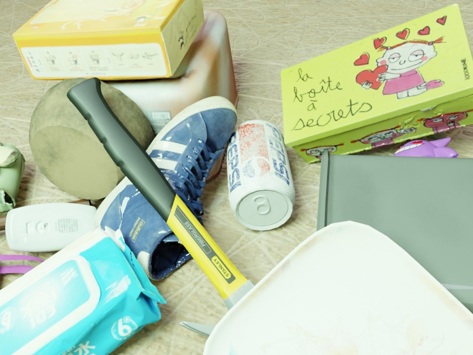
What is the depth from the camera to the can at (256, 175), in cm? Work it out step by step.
Edge pixels: (257, 119), (264, 231)
Real size across the view ≈ 13.9 cm
Apparent size = √((264 - 257)² + (231 - 119)²) = 112 px
Focal length ≈ 470 px
Depth = focal length · real size / apparent size = 470 · 13.9 / 112 = 58.3 cm
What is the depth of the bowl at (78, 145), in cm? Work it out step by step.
Edge pixels: (121, 91), (50, 182)
Real size across the view ≈ 14.6 cm
Apparent size = √((121 - 50)² + (182 - 91)²) = 115 px
Depth = focal length · real size / apparent size = 470 · 14.6 / 115 = 59.7 cm
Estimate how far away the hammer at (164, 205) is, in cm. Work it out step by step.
Edge pixels: (79, 83), (240, 299)
Real size across the view ≈ 27.8 cm
Apparent size = √((240 - 79)² + (299 - 83)²) = 269 px
Depth = focal length · real size / apparent size = 470 · 27.8 / 269 = 48.6 cm
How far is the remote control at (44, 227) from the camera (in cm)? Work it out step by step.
Edge pixels: (5, 229), (95, 225)
Real size across the view ≈ 11.3 cm
Apparent size = √((95 - 5)² + (229 - 225)²) = 90 px
Depth = focal length · real size / apparent size = 470 · 11.3 / 90 = 59.0 cm
